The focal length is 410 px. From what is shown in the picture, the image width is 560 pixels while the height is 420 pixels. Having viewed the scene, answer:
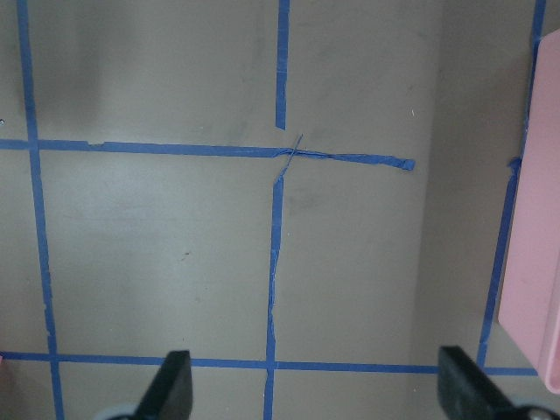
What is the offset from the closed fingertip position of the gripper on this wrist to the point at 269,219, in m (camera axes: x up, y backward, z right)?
(0.050, -0.259, -0.024)

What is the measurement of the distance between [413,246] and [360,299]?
80mm

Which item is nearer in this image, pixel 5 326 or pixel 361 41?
pixel 361 41

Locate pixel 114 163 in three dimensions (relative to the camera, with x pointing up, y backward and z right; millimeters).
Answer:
(48, -406, -167)

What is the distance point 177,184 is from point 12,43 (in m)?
0.199

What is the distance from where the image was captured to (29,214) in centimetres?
41.9

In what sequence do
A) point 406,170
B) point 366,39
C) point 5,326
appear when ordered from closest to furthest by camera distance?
point 366,39 → point 406,170 → point 5,326

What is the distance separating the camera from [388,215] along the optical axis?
418mm

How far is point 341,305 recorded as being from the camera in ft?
1.453

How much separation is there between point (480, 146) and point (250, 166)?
22.9cm

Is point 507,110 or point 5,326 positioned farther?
point 5,326

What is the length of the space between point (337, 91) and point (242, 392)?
34.8cm

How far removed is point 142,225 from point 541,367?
398 mm

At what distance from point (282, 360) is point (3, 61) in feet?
1.359

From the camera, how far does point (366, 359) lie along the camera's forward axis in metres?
0.458

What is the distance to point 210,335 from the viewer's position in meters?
0.452

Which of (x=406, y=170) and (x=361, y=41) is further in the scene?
(x=406, y=170)

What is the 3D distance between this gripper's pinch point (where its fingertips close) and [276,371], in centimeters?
32.7

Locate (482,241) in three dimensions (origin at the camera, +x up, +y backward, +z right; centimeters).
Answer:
(-3.2, -42.5, 21.1)

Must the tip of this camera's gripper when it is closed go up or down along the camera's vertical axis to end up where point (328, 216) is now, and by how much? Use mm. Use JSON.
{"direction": "up", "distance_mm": 53}

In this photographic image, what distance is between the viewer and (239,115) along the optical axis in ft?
1.294

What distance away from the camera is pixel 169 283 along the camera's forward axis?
437 mm

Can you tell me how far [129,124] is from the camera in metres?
0.397

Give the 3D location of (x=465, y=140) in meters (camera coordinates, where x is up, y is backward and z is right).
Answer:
(0.070, -0.399, 0.181)

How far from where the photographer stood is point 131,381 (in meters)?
0.466

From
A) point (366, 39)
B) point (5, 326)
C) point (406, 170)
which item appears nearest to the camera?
point (366, 39)

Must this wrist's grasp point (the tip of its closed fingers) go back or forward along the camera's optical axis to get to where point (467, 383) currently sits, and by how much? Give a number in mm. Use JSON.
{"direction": "back", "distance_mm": 39}
